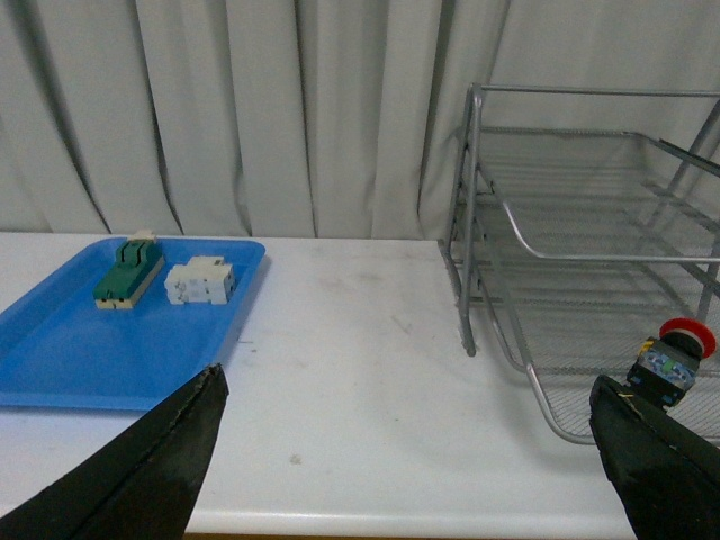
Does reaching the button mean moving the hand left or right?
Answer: right
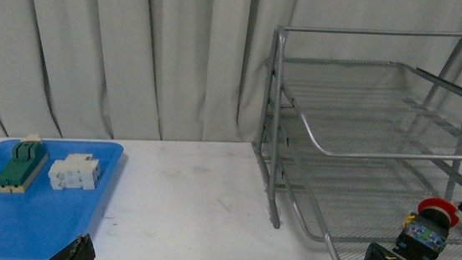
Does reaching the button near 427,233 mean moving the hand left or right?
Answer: right
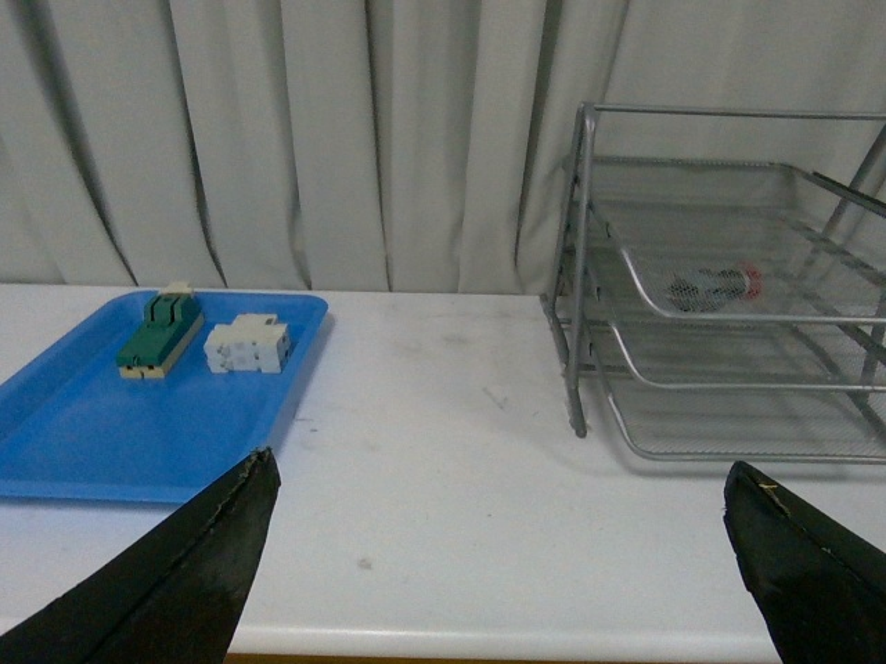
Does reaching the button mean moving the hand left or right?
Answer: right
